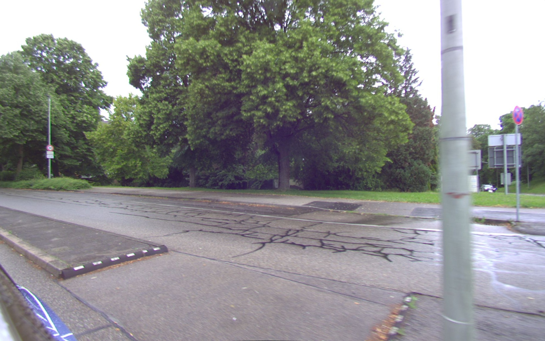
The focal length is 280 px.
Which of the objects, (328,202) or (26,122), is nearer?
(328,202)

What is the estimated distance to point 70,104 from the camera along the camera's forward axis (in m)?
36.2

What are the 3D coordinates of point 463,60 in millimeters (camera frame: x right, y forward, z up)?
(1236, 1793, 673)

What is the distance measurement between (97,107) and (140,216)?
37.5 meters

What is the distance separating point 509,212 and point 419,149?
15.1 m

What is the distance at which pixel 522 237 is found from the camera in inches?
339

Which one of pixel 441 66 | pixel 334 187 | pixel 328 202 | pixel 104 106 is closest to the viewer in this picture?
pixel 441 66

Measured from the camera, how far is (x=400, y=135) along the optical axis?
1288 centimetres

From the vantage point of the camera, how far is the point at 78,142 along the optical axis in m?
36.1

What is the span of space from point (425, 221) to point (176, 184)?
121 feet

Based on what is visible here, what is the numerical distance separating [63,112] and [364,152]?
116 feet

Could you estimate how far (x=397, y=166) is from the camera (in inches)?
950

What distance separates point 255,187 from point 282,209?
804 inches

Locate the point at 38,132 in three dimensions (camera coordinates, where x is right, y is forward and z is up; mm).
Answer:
(-25661, 31605, 4018)

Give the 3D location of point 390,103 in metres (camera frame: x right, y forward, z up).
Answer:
(5.38, 12.51, 2.83)

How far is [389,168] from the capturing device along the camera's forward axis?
25.1 meters

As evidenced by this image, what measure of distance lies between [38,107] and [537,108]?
8272 cm

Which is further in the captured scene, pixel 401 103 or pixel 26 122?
pixel 26 122

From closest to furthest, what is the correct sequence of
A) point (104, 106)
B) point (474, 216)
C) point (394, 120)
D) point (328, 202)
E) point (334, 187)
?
point (474, 216) < point (394, 120) < point (328, 202) < point (334, 187) < point (104, 106)

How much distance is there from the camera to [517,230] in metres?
7.54

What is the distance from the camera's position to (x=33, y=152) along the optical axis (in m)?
37.3

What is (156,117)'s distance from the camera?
20015 mm

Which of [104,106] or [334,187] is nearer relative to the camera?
[334,187]
